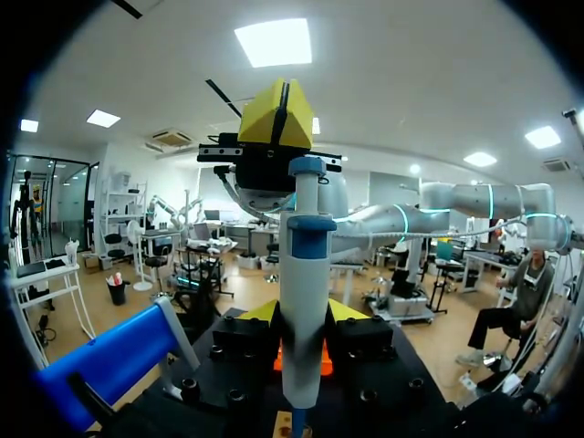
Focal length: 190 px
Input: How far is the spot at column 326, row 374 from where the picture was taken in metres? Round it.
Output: 0.4 m
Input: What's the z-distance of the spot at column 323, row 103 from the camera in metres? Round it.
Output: 2.1 m
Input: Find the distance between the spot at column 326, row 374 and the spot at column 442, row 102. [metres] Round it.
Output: 2.7 m
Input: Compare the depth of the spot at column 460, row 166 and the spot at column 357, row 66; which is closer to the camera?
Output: The spot at column 357, row 66
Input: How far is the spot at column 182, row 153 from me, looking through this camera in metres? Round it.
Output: 3.7 m
